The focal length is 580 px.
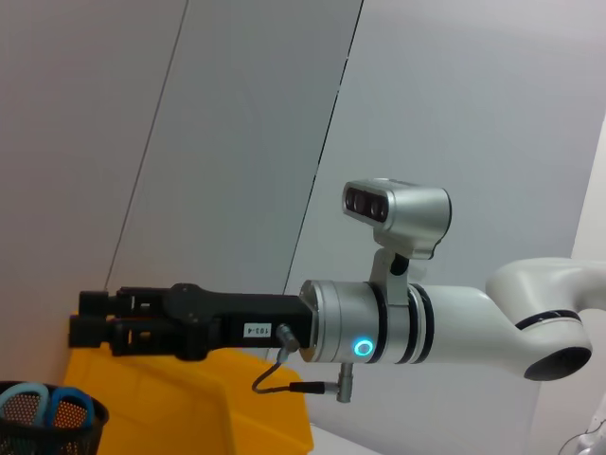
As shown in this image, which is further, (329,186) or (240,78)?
(329,186)

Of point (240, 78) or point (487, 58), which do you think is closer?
point (240, 78)

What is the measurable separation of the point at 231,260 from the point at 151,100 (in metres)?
0.270

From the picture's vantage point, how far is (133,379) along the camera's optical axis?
20.05 inches

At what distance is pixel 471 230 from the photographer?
0.865 m

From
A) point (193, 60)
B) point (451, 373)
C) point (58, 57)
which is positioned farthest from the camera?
point (451, 373)

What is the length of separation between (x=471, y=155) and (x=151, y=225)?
19.87 inches

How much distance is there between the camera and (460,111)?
35.43 inches

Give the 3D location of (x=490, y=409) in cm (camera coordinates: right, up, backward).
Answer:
(27.1, -25.1, -81.3)

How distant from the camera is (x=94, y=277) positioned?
0.571m

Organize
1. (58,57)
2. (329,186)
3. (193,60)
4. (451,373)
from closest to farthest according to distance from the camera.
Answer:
(58,57) → (193,60) → (451,373) → (329,186)

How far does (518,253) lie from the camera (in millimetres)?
838

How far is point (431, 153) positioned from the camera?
35.60 inches

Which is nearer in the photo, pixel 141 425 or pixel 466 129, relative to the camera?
pixel 141 425

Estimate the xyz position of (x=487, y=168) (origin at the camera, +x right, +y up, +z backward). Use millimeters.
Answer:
(286, 93, -872)

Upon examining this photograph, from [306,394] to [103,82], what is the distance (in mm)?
573

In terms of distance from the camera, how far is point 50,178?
19.84 inches

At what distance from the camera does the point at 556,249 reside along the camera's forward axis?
825 mm

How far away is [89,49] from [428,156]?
21.81 inches

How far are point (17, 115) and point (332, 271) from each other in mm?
564

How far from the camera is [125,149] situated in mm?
572

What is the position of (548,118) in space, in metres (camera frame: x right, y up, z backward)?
(0.369, 0.165, -0.855)

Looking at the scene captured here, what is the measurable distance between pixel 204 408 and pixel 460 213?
542 millimetres
